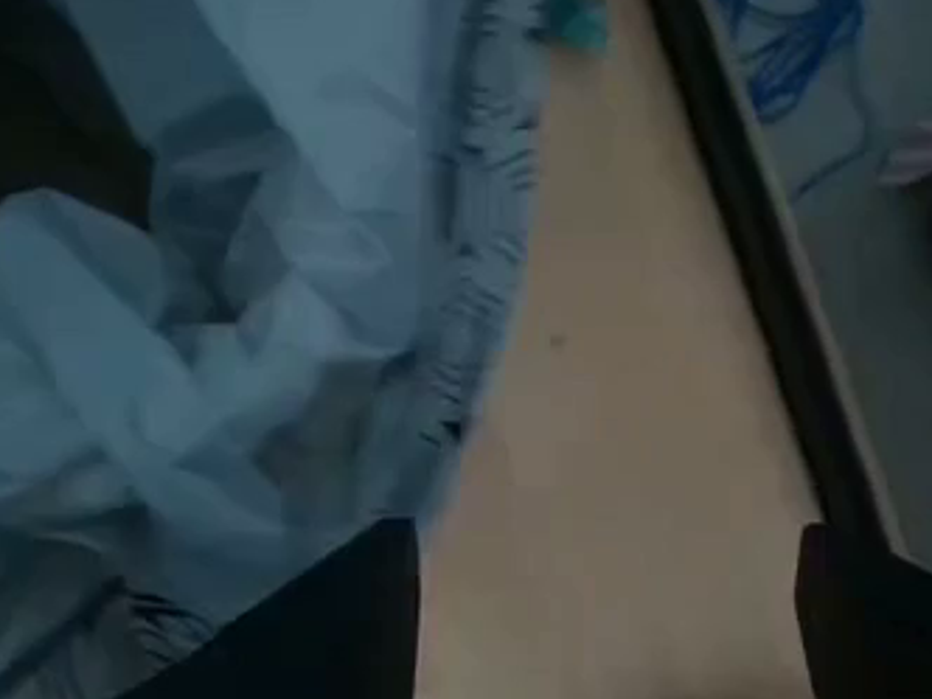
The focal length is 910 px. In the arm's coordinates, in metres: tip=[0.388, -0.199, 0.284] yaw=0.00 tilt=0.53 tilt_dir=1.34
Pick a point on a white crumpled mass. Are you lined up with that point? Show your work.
White crumpled mass: at (29, 450)
Where the gripper would land: (450, 560)
Error right in the picture ≈ -0.063 m
Error up in the picture ≈ 0.012 m
Picture right, in the arm's axes = (cos(yaw), sin(yaw)) = (cos(0.00), sin(0.00)) = (1.000, 0.000)
Picture up, in the arm's axes = (-sin(yaw), cos(yaw)) = (0.000, 1.000)
Move = error right * picture right + error up * picture up = -0.063 * (1.000, 0.000) + 0.012 * (0.000, 1.000) = (-0.063, 0.012) m
New position = tip + move = (0.388, -0.199) + (-0.063, 0.012) = (0.325, -0.187) m
Distance to move = sqrt((-0.063)^2 + 0.012^2) = 0.064 m
Lined up (within 0.02 m)? 0.064 >= 0.02, so no
